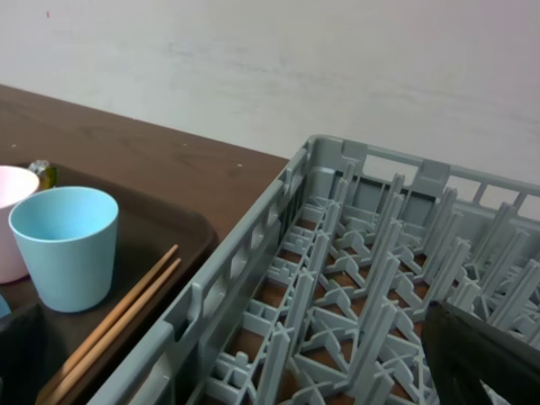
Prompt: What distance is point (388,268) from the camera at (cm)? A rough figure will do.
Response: ~28 cm.

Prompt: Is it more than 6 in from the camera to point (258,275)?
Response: Yes.

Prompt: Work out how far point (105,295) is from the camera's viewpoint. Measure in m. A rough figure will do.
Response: ~0.30 m.

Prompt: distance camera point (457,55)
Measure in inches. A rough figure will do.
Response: ~20 in.

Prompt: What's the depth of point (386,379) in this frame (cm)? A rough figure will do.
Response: ~25 cm.

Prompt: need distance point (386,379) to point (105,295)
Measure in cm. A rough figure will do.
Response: ~23 cm.

